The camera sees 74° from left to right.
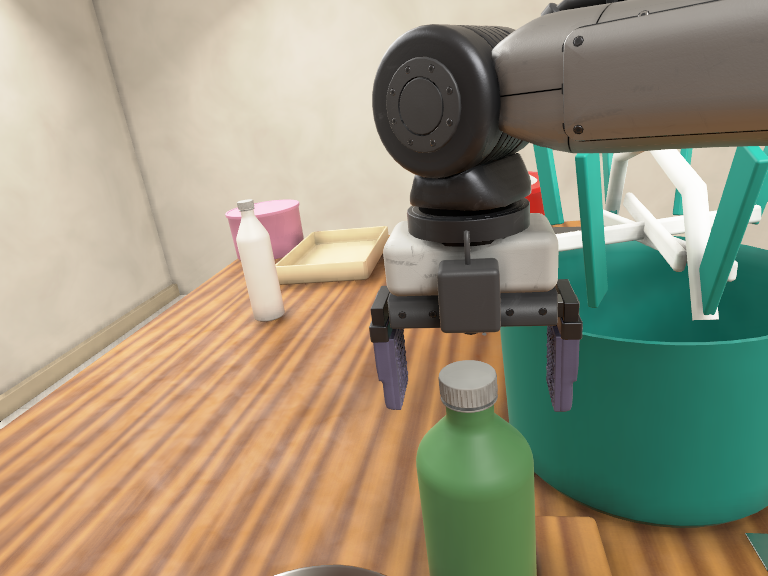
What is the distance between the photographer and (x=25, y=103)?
2.524 metres

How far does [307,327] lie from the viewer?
1017mm

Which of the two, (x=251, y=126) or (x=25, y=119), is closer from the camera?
(x=25, y=119)

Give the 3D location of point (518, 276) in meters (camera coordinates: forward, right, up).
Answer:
(0.277, 0.073, 0.006)

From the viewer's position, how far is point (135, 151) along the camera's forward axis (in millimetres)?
3303

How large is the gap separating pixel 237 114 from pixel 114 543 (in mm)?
2949

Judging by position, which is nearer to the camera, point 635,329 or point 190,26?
point 635,329

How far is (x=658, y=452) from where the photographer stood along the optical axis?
1.445 feet

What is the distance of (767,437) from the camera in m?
0.433

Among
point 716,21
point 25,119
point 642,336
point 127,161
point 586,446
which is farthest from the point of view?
point 127,161

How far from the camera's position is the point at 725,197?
335 mm

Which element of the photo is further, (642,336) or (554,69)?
(642,336)

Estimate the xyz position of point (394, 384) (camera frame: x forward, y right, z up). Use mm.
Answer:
(326, 7, -61)

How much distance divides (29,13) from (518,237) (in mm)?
3255

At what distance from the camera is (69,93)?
280.1 cm

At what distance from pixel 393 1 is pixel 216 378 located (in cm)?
255.4

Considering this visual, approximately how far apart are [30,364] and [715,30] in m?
2.966

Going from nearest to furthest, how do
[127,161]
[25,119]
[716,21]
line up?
1. [716,21]
2. [25,119]
3. [127,161]

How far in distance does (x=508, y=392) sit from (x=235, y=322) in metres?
0.687

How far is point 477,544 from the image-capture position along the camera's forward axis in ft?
1.161

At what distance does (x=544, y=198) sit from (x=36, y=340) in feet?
8.835

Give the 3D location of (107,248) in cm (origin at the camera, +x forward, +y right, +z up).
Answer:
(301.8, -163.2, 23.3)

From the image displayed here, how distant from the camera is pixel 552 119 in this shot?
0.727 ft
